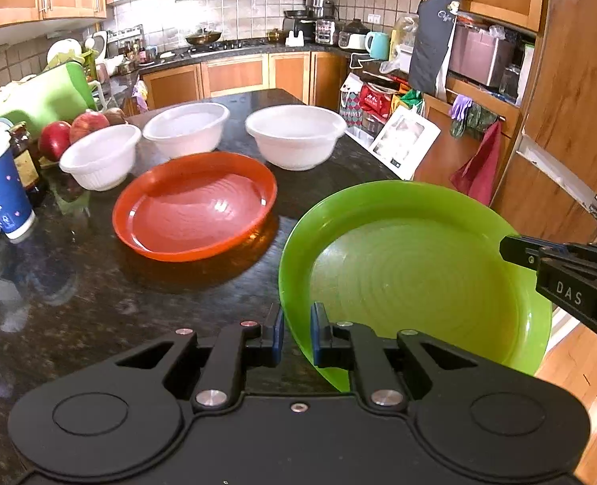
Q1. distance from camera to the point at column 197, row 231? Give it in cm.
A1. 29.7

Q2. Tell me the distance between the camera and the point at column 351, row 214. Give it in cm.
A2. 22.1

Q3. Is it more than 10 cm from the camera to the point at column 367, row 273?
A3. Yes.

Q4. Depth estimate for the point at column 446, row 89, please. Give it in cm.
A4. 129.9

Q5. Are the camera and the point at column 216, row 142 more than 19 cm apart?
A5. Yes.

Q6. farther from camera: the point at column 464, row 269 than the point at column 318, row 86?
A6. No.

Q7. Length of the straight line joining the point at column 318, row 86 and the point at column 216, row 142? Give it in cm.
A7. 265.2

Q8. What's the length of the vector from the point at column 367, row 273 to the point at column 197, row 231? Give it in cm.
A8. 18.5

